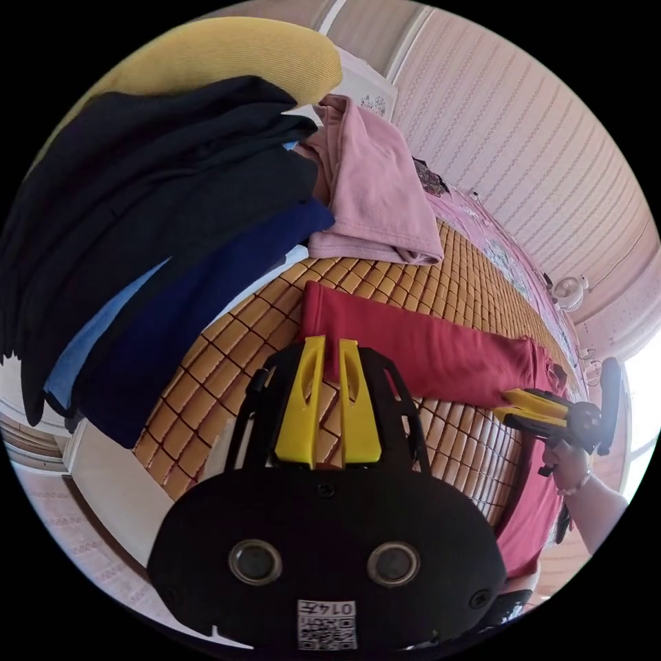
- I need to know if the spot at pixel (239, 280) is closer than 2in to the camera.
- No
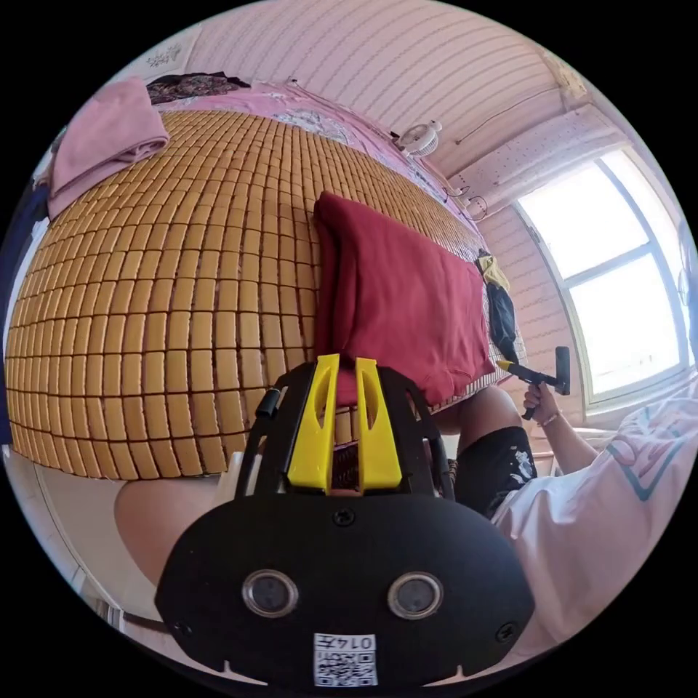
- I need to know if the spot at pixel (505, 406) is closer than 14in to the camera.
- No
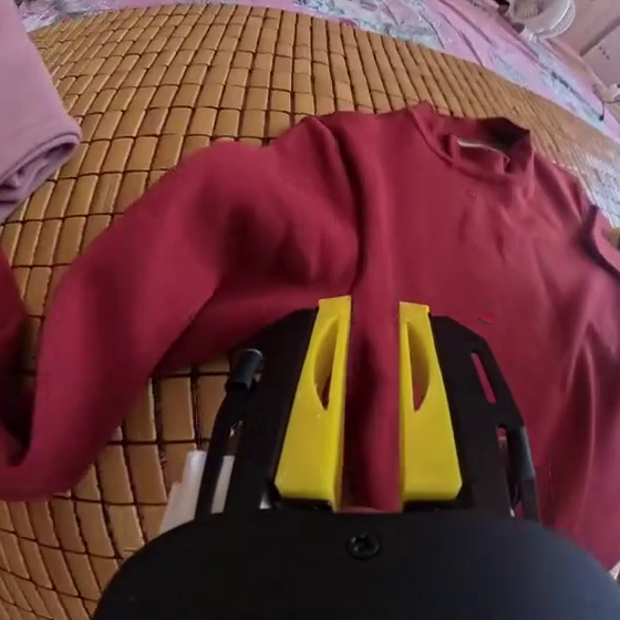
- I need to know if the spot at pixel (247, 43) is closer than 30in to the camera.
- Yes
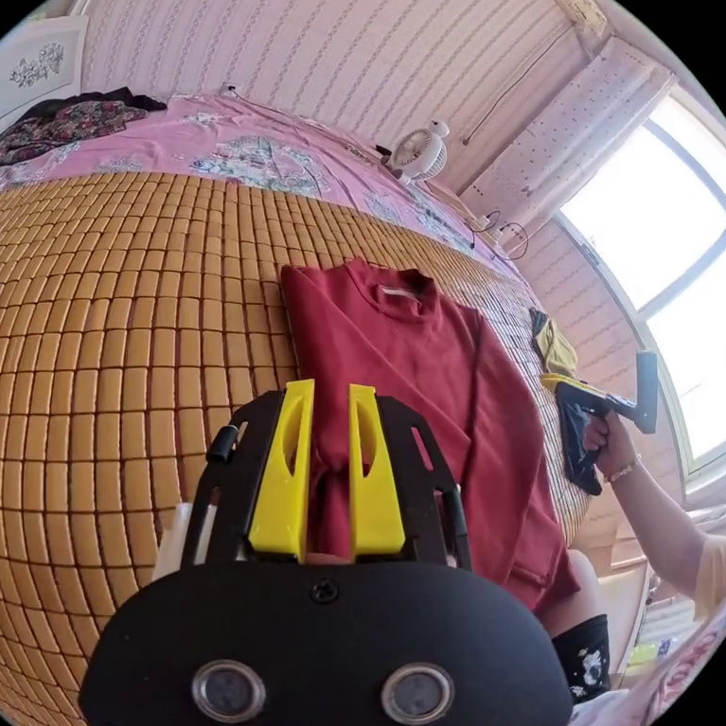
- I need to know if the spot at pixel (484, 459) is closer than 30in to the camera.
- Yes
